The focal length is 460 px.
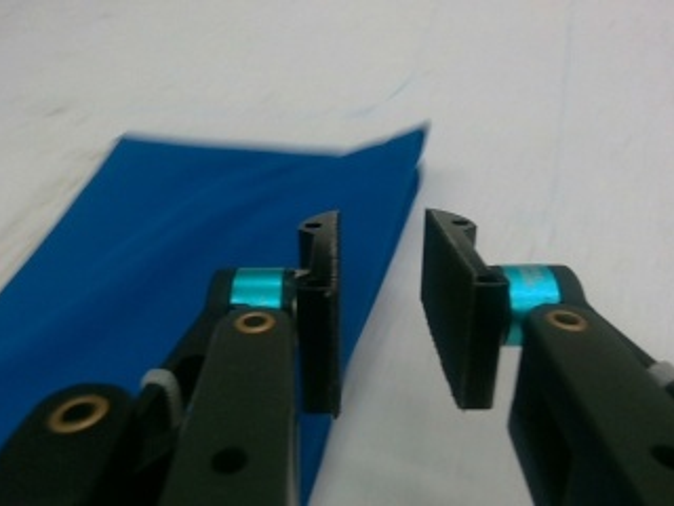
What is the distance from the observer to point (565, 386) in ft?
0.199

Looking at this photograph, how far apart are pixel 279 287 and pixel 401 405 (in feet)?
0.241

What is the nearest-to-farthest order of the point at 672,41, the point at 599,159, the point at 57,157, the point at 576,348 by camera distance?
the point at 576,348, the point at 599,159, the point at 672,41, the point at 57,157

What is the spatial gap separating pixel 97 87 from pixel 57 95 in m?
0.032

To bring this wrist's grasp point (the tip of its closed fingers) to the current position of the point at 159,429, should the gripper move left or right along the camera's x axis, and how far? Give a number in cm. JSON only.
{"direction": "left", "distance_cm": 3.3}

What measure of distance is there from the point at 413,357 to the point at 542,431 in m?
0.078

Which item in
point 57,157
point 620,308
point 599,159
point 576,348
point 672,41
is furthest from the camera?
point 57,157

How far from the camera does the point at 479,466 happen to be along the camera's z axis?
12.5 centimetres

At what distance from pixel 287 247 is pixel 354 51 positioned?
5.36 inches

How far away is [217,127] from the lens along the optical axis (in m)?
0.241

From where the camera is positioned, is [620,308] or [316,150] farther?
[316,150]

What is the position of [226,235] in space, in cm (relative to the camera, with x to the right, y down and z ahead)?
(-4.5, -0.7, 18.7)

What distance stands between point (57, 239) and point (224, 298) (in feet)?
0.551

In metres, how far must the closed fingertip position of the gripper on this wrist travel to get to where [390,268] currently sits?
0.058

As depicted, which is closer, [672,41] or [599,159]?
[599,159]

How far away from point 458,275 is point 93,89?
0.301 m

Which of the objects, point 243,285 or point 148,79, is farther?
point 148,79

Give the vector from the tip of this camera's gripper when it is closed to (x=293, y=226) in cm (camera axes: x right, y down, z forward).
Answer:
(-2.6, -1.9, 7.3)

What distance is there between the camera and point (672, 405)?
0.056m

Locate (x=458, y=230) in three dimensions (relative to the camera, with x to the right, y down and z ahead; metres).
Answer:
(0.027, -0.005, 0.103)

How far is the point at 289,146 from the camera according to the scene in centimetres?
21.9

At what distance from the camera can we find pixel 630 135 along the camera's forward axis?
7.08 inches

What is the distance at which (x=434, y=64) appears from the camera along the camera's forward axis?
23.2 cm

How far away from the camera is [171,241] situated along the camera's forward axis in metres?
0.191

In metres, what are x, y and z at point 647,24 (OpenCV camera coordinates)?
(0.148, -0.109, 0.217)

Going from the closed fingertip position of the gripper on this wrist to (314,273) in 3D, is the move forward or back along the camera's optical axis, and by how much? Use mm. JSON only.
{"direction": "back", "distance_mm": 24}

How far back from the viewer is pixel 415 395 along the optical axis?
0.461 feet
